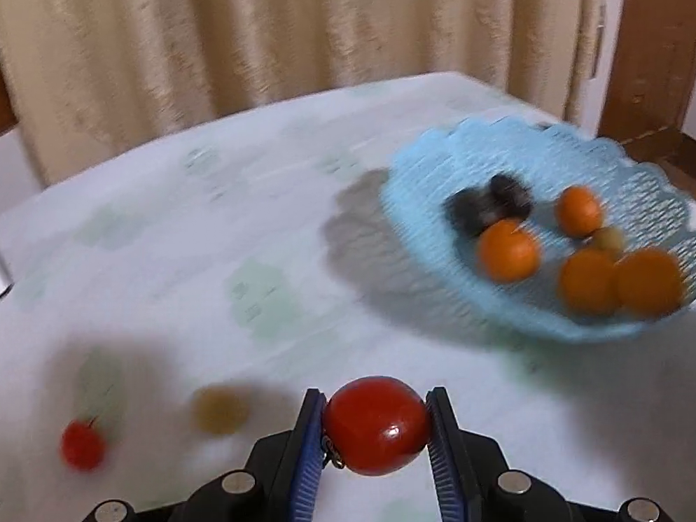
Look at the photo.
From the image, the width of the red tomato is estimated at 2.7 cm.
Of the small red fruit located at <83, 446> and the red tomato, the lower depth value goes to the red tomato.
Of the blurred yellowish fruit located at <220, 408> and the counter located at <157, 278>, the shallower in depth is the blurred yellowish fruit.
